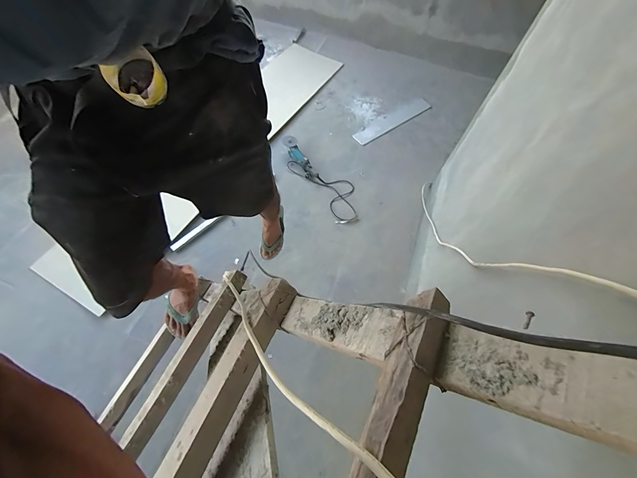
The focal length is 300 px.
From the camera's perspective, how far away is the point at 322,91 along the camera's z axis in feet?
7.998

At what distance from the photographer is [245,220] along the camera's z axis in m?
1.689

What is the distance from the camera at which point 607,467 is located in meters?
0.330

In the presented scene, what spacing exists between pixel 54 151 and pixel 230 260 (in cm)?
125.4

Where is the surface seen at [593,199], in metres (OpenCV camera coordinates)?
(0.448, -0.064, 0.483)

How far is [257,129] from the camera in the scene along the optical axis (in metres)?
0.545

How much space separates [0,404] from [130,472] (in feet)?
0.294

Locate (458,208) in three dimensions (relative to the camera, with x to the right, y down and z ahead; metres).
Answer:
(0.582, -0.126, 1.230)

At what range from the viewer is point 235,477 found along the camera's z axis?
17.90 inches

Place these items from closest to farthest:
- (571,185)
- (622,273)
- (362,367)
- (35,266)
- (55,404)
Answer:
(55,404) < (622,273) < (571,185) < (362,367) < (35,266)

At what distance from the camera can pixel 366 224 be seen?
5.812ft

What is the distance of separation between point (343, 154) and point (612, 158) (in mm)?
1664

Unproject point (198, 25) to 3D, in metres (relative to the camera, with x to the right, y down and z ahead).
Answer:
(-0.152, -0.271, 0.377)

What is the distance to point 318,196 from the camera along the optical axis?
1842 mm

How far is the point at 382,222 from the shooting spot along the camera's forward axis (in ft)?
5.901

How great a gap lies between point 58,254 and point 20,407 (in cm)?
185.4

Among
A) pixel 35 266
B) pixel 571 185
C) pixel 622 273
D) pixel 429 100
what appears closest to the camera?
pixel 622 273

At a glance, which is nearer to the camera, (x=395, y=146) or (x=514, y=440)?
(x=514, y=440)

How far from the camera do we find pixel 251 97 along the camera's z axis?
52.2 cm

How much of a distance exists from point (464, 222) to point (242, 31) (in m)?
0.991

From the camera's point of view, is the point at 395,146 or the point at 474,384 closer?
the point at 474,384

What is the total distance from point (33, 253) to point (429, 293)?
1991mm

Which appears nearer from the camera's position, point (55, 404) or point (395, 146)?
point (55, 404)
